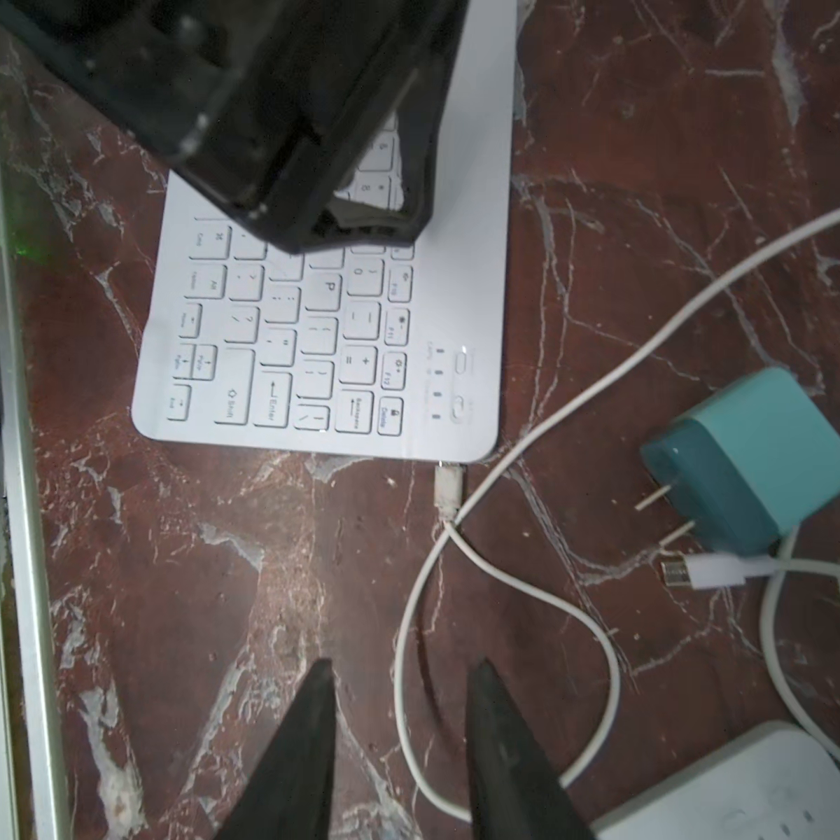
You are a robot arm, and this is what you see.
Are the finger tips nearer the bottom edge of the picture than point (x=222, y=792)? No
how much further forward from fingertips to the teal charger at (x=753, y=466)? About 0.060 m
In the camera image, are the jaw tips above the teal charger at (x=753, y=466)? No
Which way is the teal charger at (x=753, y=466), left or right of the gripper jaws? Right
